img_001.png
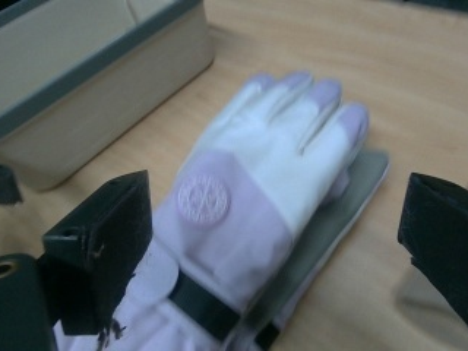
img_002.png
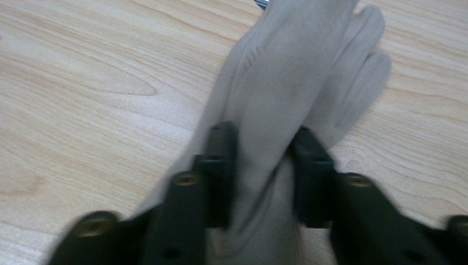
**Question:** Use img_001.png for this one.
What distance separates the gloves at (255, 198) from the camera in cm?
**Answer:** Roughly 18 cm.

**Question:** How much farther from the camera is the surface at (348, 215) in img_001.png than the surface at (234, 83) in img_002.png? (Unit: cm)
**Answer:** 10 cm.

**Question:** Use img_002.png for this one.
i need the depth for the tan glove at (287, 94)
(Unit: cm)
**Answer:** Roughly 10 cm.

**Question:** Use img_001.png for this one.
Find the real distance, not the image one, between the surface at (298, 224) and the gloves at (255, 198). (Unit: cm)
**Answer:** Roughly 3 cm.

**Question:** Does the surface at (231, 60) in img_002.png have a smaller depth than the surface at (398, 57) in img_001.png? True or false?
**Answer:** True.

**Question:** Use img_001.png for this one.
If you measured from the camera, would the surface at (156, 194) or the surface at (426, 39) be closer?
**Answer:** The surface at (156, 194).

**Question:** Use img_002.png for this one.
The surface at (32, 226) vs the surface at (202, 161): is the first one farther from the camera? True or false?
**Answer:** True.

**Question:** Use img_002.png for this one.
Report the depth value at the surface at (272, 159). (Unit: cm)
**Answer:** Roughly 9 cm.

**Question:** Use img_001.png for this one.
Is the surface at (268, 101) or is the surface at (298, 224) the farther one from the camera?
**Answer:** The surface at (268, 101).

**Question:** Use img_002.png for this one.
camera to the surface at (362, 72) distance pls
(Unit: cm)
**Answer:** Roughly 11 cm.

